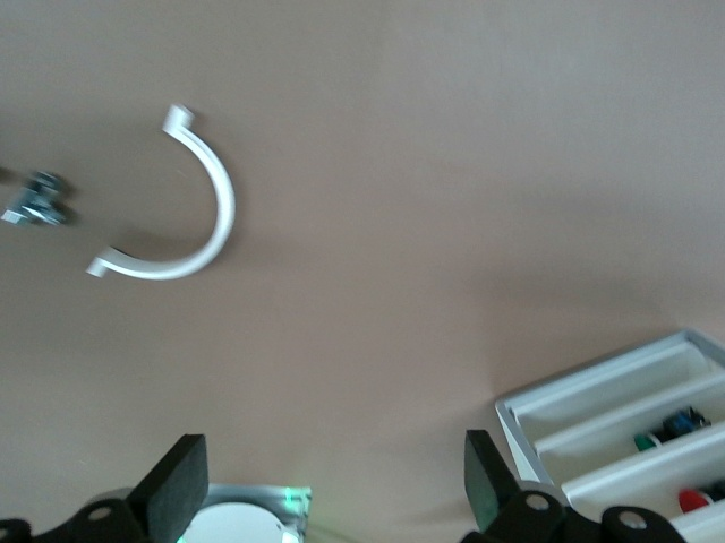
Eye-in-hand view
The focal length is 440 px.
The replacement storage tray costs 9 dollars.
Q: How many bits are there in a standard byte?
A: Eight bits
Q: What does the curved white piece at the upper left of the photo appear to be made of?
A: The curved white piece appears to be made of plastic.
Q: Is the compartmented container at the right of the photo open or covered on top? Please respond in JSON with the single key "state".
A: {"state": "open"}
Q: How far into the scene is pixel (690, 111), counting from the camera (inches)? Round it. Digits only.
A: 18
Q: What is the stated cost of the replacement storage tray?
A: 9 dollars
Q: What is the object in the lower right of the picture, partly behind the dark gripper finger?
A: A divided tray
Q: What depth would a depth sensor at the camera report for the spot @ (616, 437) (inches)? Round it. Digits only.
A: 20
